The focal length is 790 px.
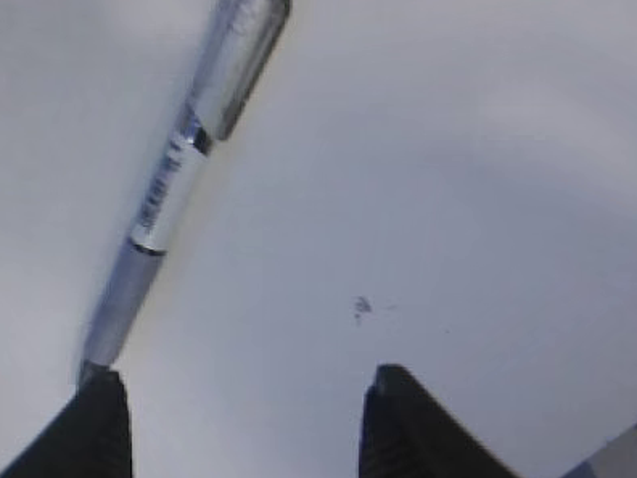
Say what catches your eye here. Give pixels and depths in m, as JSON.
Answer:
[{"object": "pen", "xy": [190, 160], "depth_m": 0.209}]

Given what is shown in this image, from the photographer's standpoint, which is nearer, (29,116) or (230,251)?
(29,116)

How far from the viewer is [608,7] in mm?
218

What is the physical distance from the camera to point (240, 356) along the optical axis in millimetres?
243

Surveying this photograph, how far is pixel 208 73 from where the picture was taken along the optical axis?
0.203 metres

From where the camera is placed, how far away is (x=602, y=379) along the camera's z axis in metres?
0.262

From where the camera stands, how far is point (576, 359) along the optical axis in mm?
258

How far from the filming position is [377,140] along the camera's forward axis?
8.80 inches

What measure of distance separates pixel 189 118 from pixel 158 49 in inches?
0.81

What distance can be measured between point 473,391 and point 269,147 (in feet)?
0.342

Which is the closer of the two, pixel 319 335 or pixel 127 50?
pixel 127 50

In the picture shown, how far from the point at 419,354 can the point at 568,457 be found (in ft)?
0.218

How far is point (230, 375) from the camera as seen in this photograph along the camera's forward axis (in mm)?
246

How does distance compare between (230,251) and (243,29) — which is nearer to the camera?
(243,29)

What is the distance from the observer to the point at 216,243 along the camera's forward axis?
0.750 ft

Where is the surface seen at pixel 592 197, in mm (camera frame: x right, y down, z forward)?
(79, -12, 237)

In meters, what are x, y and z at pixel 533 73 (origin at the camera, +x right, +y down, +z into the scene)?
(0.058, -0.045, 0.222)

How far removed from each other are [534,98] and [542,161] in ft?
0.061
